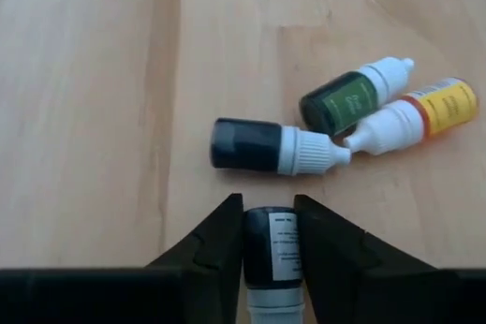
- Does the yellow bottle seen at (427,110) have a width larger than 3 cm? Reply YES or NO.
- NO
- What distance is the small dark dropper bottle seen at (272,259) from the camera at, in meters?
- 0.083 m
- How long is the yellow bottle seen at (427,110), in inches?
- 1.8 in
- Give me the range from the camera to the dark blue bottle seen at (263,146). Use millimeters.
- 95 mm
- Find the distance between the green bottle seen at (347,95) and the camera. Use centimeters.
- 9.8 cm
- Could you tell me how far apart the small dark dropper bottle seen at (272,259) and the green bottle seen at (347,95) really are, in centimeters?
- 5.7 cm
